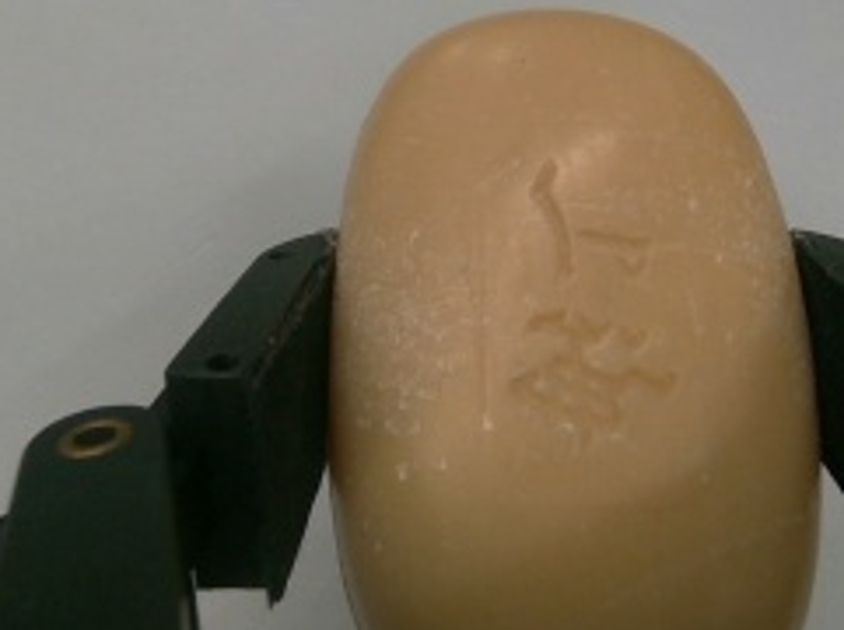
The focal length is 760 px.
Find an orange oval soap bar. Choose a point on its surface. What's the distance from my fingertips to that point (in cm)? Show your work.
Where the fingertips would meet: at (548, 292), depth ≈ 11.4 cm
Orange oval soap bar: at (572, 425), depth ≈ 7.3 cm
Ahead = object depth - fingertip depth = 7.3 - 11.4 = -4.1 cm
Right of the fingertips ≈ -0.1 cm
Down from the fingertips ≈ 1.0 cm
Straight-line distance = √(ahead² + right² + down²) = √((-4.1)² + (-0.1)² + 1.0²) = 4.2 cm
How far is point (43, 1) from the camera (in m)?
0.22
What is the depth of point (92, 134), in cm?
19.6
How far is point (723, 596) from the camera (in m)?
0.07
